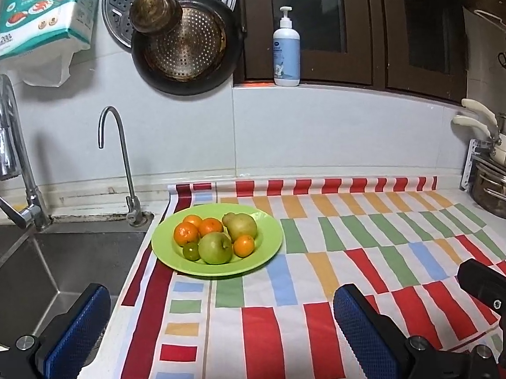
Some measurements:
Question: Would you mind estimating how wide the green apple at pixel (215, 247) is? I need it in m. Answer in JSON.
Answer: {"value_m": 0.050}

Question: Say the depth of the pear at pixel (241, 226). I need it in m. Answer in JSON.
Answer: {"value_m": 0.430}

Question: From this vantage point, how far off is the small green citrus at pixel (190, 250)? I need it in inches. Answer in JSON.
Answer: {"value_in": 16.1}

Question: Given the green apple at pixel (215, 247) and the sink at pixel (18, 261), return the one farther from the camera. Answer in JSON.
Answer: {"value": "sink"}

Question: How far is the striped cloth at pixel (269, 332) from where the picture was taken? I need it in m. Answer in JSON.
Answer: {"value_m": 0.291}

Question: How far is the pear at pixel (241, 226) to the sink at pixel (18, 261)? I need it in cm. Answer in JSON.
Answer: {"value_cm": 49.4}

